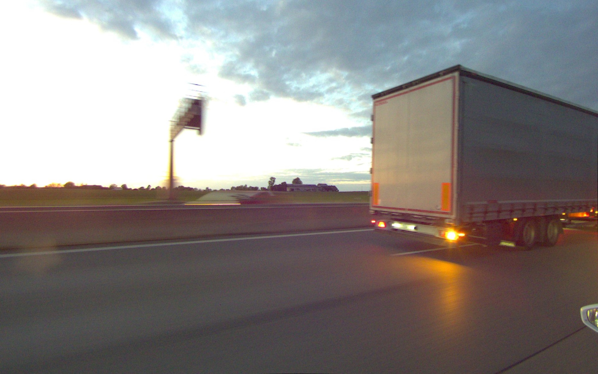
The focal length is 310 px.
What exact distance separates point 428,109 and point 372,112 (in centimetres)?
109

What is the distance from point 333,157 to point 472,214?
3.27m

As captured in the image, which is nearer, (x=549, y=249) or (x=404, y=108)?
(x=404, y=108)

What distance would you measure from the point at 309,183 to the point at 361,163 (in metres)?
1.58

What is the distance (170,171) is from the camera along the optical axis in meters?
28.4

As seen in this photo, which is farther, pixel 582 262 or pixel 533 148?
pixel 533 148

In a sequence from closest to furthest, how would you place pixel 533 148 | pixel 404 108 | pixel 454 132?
1. pixel 404 108
2. pixel 454 132
3. pixel 533 148

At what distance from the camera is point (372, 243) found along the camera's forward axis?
642 cm

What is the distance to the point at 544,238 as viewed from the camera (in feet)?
32.3

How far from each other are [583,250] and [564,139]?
3.05 metres

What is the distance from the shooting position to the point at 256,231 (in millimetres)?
9851

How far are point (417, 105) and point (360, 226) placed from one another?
8.82 feet

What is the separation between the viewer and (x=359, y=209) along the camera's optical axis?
6528 mm

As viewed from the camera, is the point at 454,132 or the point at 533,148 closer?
the point at 454,132

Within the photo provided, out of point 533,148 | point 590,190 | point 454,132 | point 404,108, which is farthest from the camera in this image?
point 590,190

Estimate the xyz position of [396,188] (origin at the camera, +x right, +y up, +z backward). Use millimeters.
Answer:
(1775, 20, -5755)

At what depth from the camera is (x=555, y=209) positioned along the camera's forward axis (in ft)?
28.4

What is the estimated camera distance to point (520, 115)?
24.9ft

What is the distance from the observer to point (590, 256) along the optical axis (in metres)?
7.33

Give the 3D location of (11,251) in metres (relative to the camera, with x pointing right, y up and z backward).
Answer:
(-6.35, -1.30, -6.72)

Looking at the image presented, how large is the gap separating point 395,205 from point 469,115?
2623mm

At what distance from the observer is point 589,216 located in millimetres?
11831

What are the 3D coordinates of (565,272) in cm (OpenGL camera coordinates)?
(497, -150, -577)
